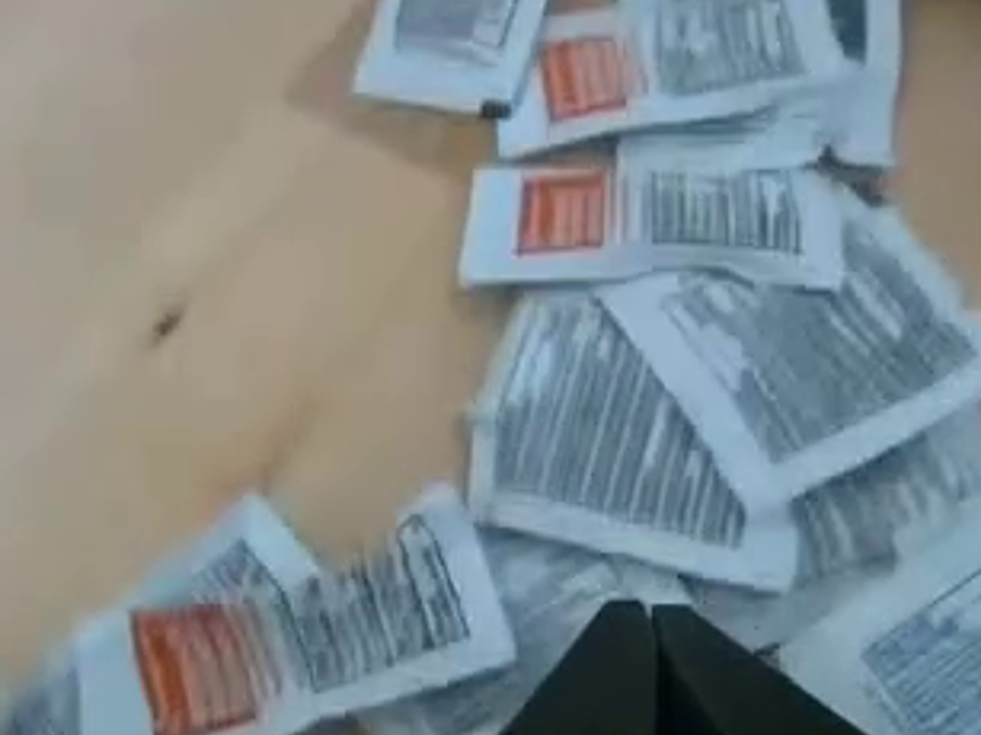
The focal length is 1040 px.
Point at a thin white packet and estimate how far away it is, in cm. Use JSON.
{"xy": [567, 225], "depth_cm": 17.3}
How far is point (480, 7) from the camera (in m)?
0.195
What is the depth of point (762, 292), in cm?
16.7
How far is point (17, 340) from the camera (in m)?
0.176
